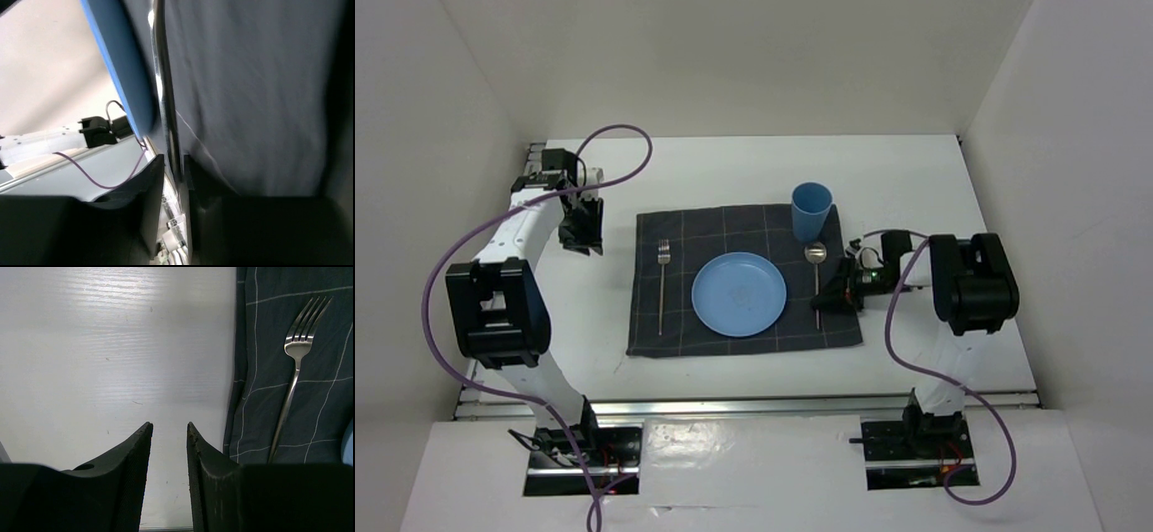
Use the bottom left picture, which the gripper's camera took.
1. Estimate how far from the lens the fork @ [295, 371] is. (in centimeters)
21.7 centimeters
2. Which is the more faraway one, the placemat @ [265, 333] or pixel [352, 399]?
pixel [352, 399]
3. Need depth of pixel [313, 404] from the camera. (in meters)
0.240 meters
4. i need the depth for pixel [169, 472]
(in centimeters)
29.6 centimeters
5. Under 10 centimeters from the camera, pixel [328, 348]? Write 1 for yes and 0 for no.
0
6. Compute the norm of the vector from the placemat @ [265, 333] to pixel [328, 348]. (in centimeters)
6.9 centimeters
